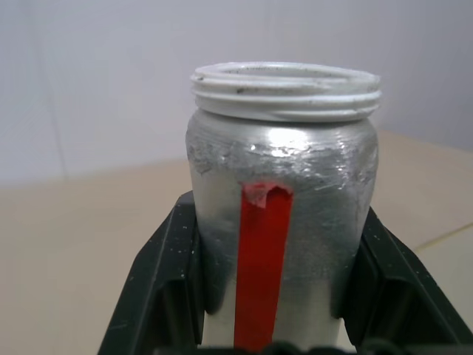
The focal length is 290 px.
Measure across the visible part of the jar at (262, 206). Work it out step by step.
Actual size ≈ 3.8 cm
Opposite edges: (195, 203), (368, 211)
Size in pixels = √((368 - 195)² + (211 - 203)²) = 173 px
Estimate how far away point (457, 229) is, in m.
0.34
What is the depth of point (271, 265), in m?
0.06
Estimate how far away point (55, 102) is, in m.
0.45
